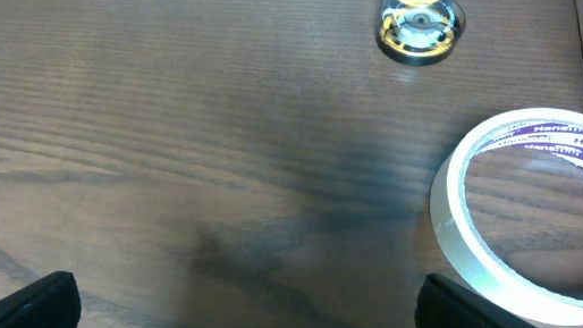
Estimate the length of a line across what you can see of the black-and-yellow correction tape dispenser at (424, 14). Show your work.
Physical size ≈ 4.8 cm
Edge pixels: (382, 5), (464, 24)
Size in pixels = √((464 - 382)² + (24 - 5)²) = 84 px
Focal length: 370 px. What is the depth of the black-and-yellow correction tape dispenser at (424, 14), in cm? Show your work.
Depth = focal length · physical size / size in pixels = 370 · 4.8 / 84 = 21.1 cm
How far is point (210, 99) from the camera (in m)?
0.222
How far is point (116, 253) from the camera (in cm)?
18.8
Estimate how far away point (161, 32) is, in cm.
25.3
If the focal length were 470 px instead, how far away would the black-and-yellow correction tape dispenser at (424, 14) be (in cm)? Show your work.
Depth = focal length · physical size / size in pixels = 470 · 4.8 / 84 = 26.9 cm
